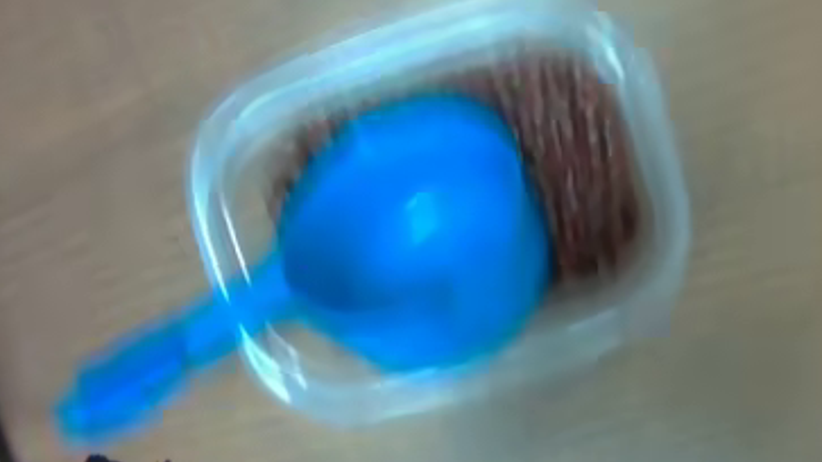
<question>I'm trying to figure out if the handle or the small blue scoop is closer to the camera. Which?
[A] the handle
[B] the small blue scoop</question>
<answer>A</answer>
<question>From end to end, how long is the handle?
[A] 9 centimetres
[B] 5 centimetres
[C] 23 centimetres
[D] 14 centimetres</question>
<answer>A</answer>
